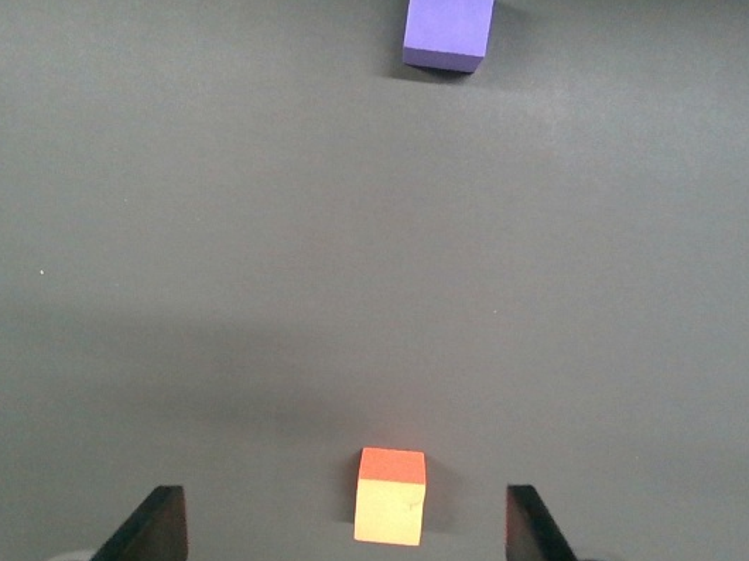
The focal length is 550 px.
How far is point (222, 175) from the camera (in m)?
0.490
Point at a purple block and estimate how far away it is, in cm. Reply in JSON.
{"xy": [451, 20], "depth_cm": 40.0}
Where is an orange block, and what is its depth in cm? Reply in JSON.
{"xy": [392, 496], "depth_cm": 48.1}
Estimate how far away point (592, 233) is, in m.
0.482
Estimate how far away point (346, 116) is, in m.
0.473
